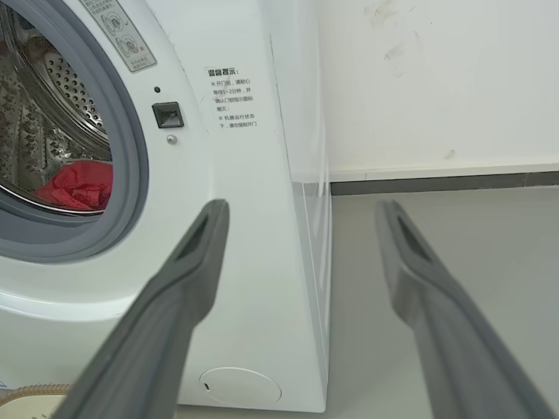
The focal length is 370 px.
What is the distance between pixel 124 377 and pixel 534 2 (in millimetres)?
937

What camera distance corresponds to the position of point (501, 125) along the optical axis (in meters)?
0.84

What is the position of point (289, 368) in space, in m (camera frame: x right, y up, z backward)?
(0.013, -0.204, -0.485)

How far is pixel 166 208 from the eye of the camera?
0.38 meters

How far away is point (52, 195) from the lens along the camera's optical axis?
55.1 cm

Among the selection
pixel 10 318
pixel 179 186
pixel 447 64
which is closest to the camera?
pixel 179 186

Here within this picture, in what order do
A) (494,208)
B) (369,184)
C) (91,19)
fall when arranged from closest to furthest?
(91,19), (494,208), (369,184)

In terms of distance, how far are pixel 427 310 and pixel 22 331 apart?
59.8 centimetres

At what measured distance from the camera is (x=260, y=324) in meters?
0.44

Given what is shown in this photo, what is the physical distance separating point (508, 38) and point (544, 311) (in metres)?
0.55

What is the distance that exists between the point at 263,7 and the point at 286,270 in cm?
24.0

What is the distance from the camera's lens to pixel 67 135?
75.0 cm

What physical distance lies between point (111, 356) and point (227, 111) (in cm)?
23.8

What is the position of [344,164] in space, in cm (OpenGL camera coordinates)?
(17.3, 12.0, -97.7)

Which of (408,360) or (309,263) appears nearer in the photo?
(309,263)

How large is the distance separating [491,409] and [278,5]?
29.3 centimetres

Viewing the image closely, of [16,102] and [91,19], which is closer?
[91,19]

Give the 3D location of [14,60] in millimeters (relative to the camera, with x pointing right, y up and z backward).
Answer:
(-508, 286, -702)

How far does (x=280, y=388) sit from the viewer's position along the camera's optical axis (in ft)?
1.70

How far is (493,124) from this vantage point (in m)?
0.84

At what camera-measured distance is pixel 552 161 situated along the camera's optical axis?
86.1cm

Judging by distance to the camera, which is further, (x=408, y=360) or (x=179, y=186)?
(x=408, y=360)

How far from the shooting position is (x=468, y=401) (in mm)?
62
